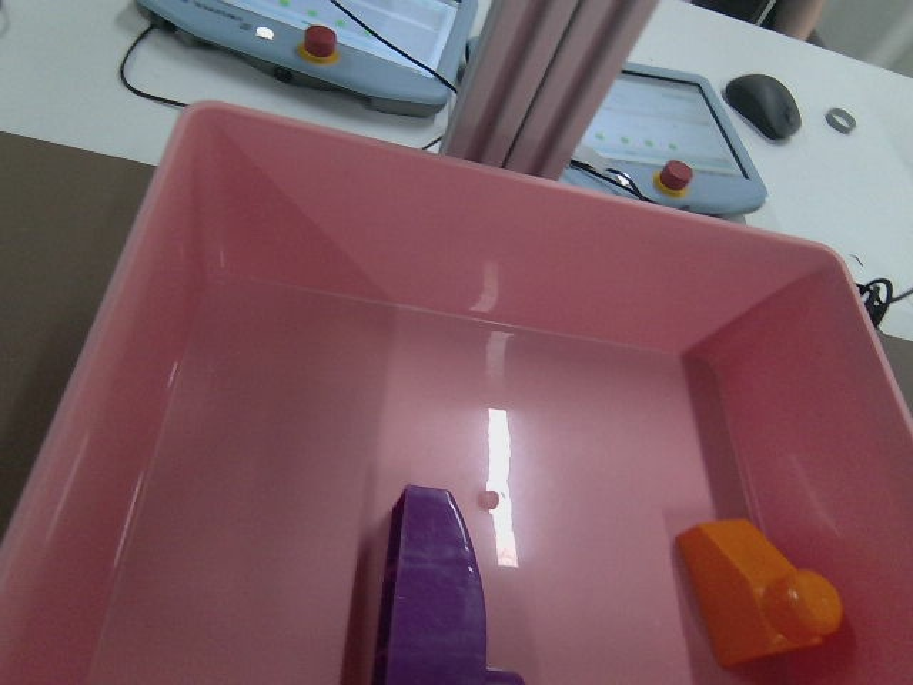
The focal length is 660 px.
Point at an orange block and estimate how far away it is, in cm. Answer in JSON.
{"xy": [765, 607], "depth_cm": 28.3}
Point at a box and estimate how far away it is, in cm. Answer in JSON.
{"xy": [344, 320], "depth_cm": 35.2}
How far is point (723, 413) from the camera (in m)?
0.393
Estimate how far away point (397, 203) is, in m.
0.313
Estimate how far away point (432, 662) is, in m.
0.241
